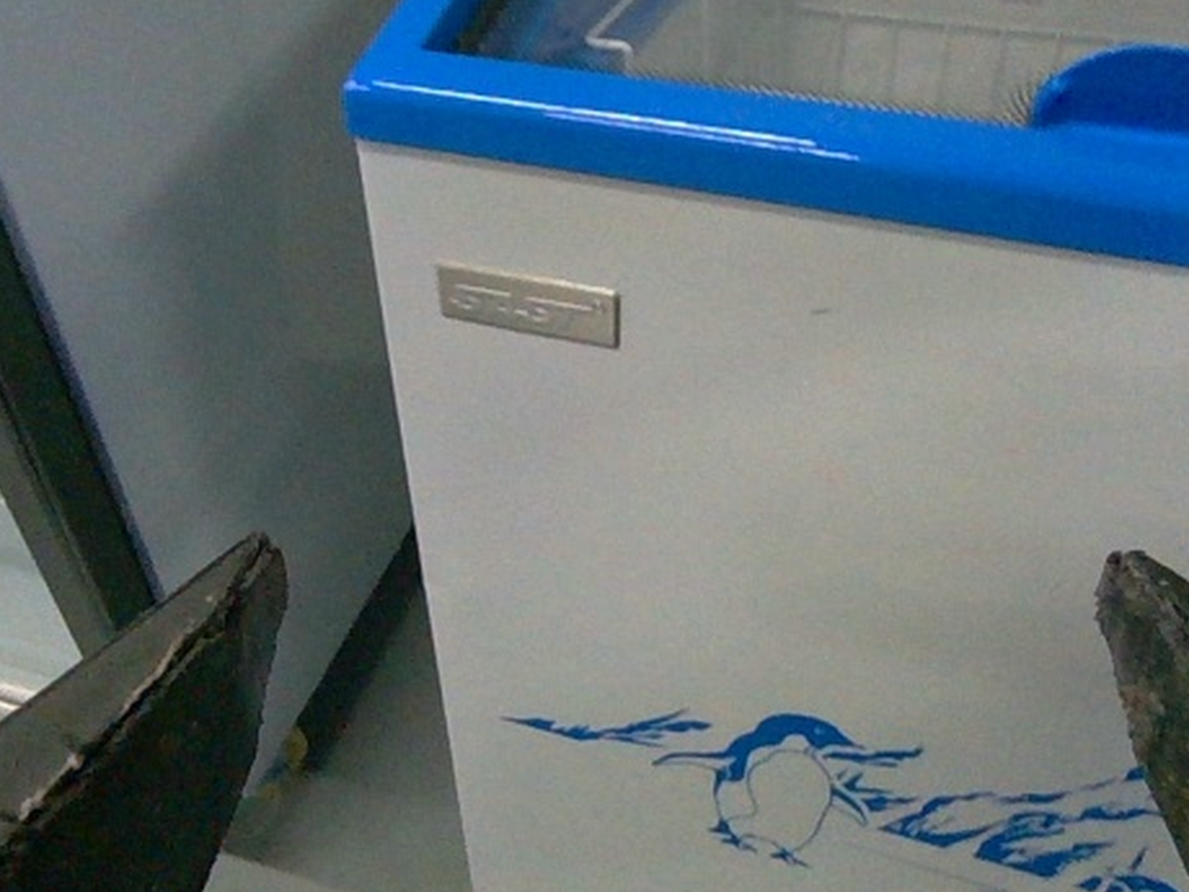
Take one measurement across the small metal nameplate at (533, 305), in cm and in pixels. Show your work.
Real size ≈ 7.1 cm
Opposite edges: (437, 289), (618, 320)
Apparent size = √((618 − 437)² + (320 − 289)²) = 184 px
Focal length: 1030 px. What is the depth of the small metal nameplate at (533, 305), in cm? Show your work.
Depth = focal length × real size ÷ apparent size = 1030 × 7.1 ÷ 184 = 39.7 cm
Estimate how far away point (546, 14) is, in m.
0.413
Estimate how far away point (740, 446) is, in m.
0.383
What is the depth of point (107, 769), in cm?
7.0
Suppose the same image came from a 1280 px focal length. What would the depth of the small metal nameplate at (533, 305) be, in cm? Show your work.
Depth = focal length × real size ÷ apparent size = 1280 × 7.1 ÷ 184 = 49.4 cm
